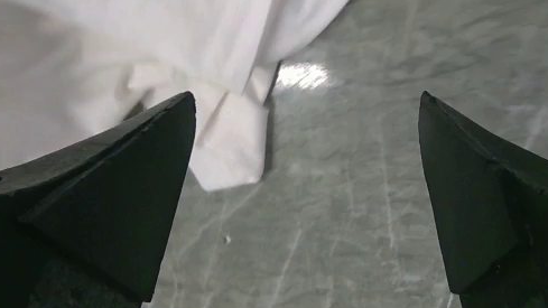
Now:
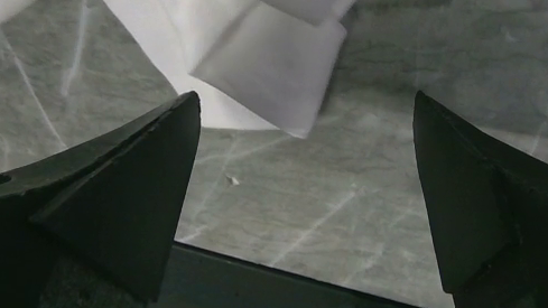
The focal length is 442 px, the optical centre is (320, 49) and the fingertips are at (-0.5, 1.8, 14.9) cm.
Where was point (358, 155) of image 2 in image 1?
[295, 195]
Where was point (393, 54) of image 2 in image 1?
[294, 121]
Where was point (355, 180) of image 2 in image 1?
[299, 218]
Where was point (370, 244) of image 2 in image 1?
[323, 280]
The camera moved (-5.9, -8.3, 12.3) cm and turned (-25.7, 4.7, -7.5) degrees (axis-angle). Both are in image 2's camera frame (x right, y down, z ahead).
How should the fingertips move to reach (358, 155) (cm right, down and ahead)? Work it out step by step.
Same point in image 1: (295, 195)
Lens distortion: small
Without the rotation = (295, 195) rotated by (25.7, -4.7, 7.5) degrees = (254, -14)
Disparity in y = -14 - 155 = -169 px
Pixels from centre = -14 - 49 = -63 px
Depth = (focal length · move down - pixels from centre · move ahead) / disparity = (442 · (-8.3) - (-63) · 12.3) / (-169) = (-3668.6 - (-774.9)) / (-169) = -2893.7 / (-169) = 17.1 cm
Right of the camera = (x - centre x) · depth / focal length = (358 - 320) · 17.1 / 442 = 1.5 cm
Down from the camera = (y - centre y) · depth / focal length = (155 - 49) · 17.1 / 442 = 4.1 cm
Offset = (right, down, depth) - fingertips = (1.5, 4.1, 17.1) - (-0.5, 1.8, 14.9) = (2.0, 2.3, 2.2) cm
Is that point where the fingertips would close? no
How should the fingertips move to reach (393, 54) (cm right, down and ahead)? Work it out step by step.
Same point in image 1: (294, 121)
Lens distortion: small
Without the rotation = (294, 121) rotated by (25.7, -4.7, 7.5) degrees = (259, -88)
Disparity in y = -88 - 54 = -142 px
Pixels from centre = -88 - 49 = -137 px
Depth = (focal length · move down - pixels from centre · move ahead) / disparity = (442 · (-8.3) - (-137) · 12.3) / (-142) = (-3668.6 - (-1685.1)) / (-142) = -1983.5 / (-142) = 14.0 cm
Right of the camera = (x - centre x) · depth / focal length = (393 - 320) · 14.0 / 442 = 2.3 cm
Down from the camera = (y - centre y) · depth / focal length = (54 - 49) · 14.0 / 442 = 0.2 cm
Offset = (right, down, depth) - fingertips = (2.3, 0.2, 14.0) - (-0.5, 1.8, 14.9) = (2.8, -1.6, -0.9) cm
Is that point where the fingertips would close? no
